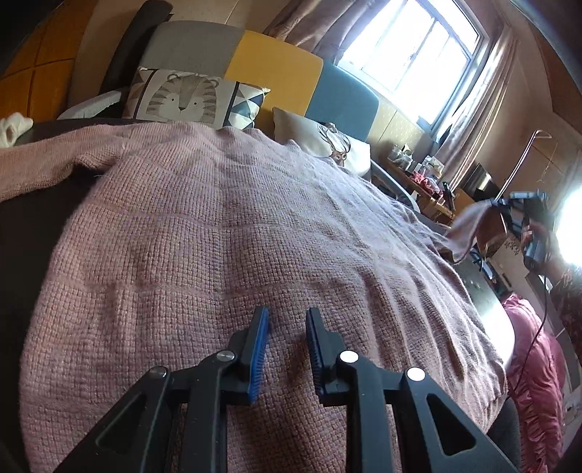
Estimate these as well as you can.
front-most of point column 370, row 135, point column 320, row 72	point column 320, row 72
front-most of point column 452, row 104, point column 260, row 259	point column 260, row 259
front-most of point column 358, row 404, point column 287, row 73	point column 358, row 404
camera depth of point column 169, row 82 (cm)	51
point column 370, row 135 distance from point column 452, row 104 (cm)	92
